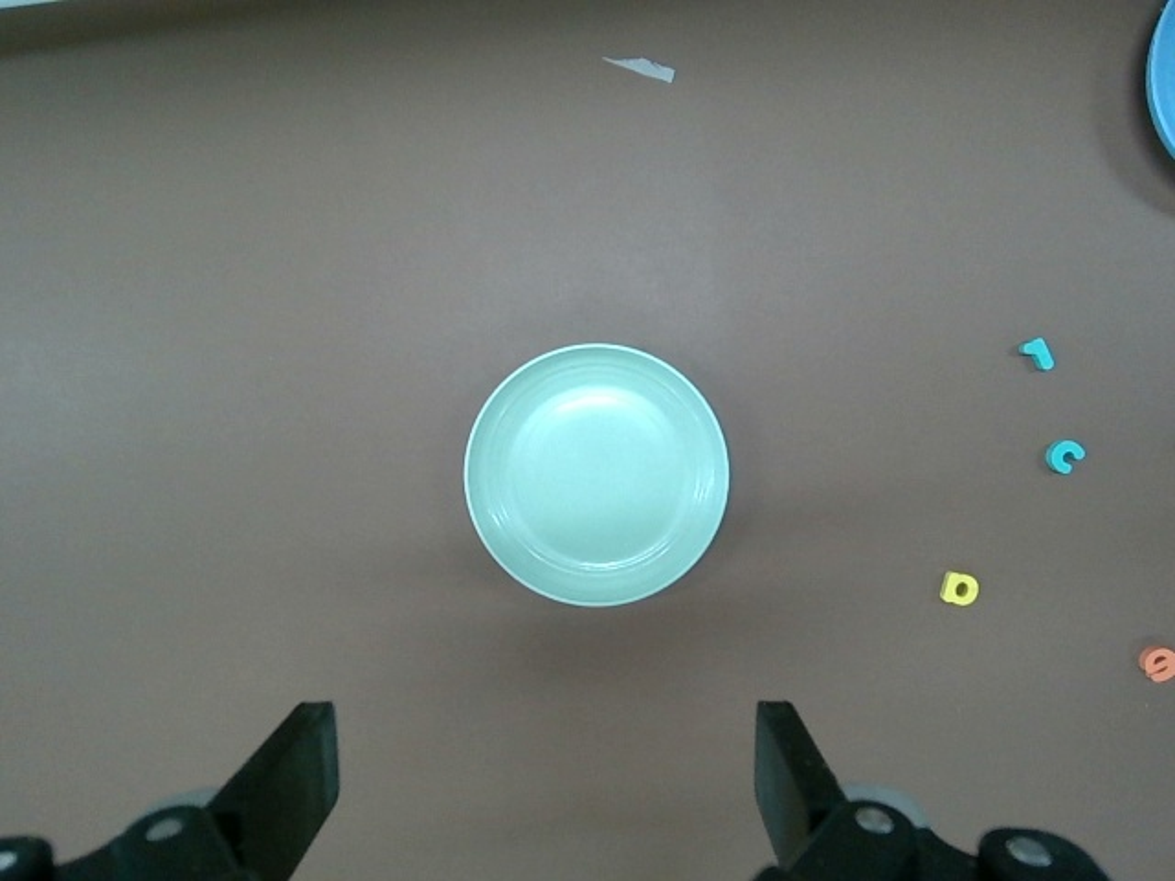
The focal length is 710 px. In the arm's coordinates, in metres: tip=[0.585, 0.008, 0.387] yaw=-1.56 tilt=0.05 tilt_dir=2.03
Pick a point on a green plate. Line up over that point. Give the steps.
Green plate: at (597, 468)
Going straight down, the gripper lands at: (602, 475)
Offset right in the picture ≈ -0.004 m
Offset up in the picture ≈ 0.005 m
Picture right, in the arm's axes = (cos(yaw), sin(yaw)) = (cos(-1.56), sin(-1.56)) = (0.011, -1.000)
Picture up, in the arm's axes = (-sin(yaw), cos(yaw)) = (1.000, 0.011)
Move = offset right × picture right + offset up × picture up = -0.004 × (0.011, -1.000) + 0.005 × (1.000, 0.011) = (0.005, 0.004) m
New position = tip + move = (0.585, 0.008) + (0.005, 0.004) = (0.590, 0.012) m
Length of the move = √(0.005² + 0.004²) = 0.006 m
Lined up to begin with (within 0.02 m)? 0.006 < 0.02, so yes
